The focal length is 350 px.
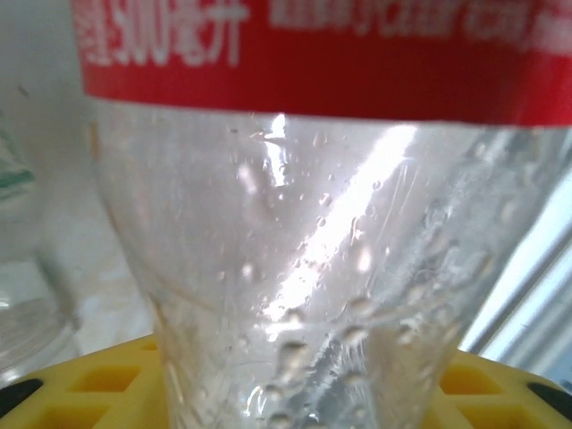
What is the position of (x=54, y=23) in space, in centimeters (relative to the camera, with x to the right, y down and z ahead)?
(-8.8, -7.6, 13.6)

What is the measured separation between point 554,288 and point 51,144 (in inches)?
10.01

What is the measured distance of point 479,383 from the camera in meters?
0.069

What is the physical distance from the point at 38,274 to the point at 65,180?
4.6 cm

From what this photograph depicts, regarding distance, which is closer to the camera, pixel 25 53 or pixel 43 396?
pixel 43 396

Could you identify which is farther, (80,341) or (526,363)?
(526,363)

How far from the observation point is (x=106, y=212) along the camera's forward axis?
155 mm

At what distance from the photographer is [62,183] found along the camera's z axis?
15.1 centimetres

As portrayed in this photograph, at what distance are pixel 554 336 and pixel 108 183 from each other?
0.241 m

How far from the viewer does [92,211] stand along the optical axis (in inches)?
6.08

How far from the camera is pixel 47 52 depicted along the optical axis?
0.454 feet

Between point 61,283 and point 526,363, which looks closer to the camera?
point 61,283

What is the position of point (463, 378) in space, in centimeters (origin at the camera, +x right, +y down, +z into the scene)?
(3.8, 3.3, 7.2)

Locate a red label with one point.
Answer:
(308, 76)

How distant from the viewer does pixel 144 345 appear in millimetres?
79

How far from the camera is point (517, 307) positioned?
0.185 m

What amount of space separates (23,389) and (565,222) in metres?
0.220

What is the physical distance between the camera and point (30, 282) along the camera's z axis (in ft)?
0.524
